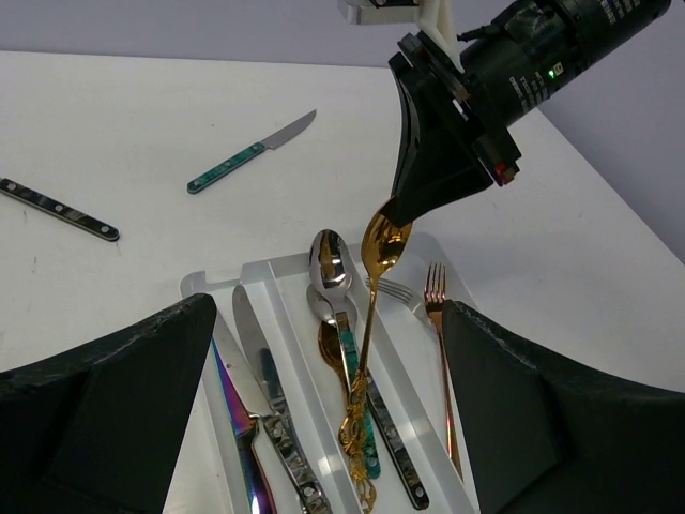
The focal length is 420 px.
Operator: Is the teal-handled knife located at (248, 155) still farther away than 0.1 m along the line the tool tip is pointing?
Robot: yep
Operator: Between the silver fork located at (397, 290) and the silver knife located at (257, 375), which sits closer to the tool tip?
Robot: the silver knife
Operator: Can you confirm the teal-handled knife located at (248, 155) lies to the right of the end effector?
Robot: nope
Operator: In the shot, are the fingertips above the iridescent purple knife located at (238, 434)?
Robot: yep
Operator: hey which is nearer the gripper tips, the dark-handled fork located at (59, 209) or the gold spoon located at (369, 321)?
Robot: the gold spoon
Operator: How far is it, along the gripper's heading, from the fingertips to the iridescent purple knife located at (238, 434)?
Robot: 0.015 m
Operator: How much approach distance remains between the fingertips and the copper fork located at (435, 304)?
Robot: 0.147 m
